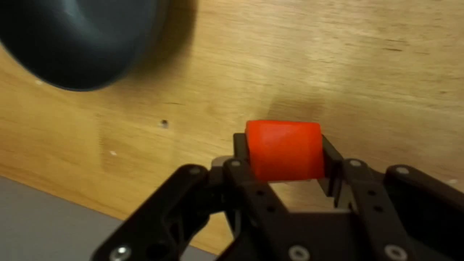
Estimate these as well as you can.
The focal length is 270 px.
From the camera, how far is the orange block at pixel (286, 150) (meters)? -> 0.145 meters
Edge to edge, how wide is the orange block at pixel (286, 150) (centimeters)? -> 4.1 centimeters
